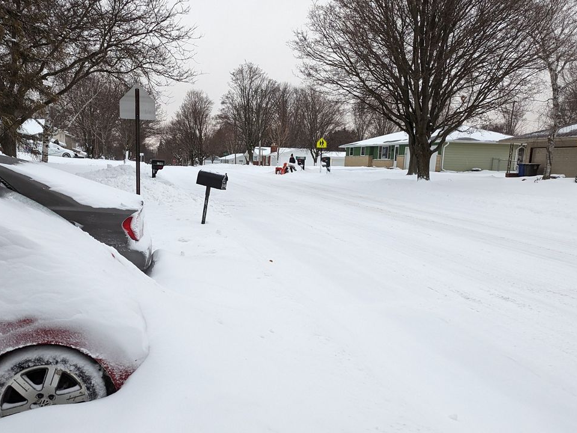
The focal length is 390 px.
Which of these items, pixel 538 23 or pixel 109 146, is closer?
pixel 538 23

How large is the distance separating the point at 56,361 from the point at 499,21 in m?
18.5

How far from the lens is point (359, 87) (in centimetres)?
1923

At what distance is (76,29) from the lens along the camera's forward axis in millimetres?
11406

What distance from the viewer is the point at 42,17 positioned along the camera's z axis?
10571 mm

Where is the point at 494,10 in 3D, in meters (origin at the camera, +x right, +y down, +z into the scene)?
(7.57, -7.64, 15.38)

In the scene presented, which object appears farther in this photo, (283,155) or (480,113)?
(283,155)

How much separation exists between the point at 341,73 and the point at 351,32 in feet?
6.83

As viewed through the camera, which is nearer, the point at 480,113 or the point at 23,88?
the point at 23,88

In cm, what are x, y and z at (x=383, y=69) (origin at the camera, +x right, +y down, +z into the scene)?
(419, -660, 1814)

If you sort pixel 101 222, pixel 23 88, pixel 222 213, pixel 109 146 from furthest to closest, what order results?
pixel 109 146 → pixel 23 88 → pixel 222 213 → pixel 101 222

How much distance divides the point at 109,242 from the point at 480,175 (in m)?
29.1

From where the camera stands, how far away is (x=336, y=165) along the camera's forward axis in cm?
5615

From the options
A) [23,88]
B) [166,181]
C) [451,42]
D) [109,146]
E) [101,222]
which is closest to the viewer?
[101,222]

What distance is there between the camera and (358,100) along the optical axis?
22.0 m

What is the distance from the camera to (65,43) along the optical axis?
1176 cm

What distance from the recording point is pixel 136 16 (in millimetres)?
12492

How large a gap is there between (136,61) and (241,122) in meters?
46.4

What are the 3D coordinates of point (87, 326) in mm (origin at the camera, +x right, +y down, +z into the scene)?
(-1046, 570, 1955)

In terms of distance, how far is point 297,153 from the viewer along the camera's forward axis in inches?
2781

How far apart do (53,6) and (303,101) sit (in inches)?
1936

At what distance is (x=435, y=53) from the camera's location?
17732 millimetres

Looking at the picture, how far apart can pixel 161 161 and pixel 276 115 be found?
44780 millimetres
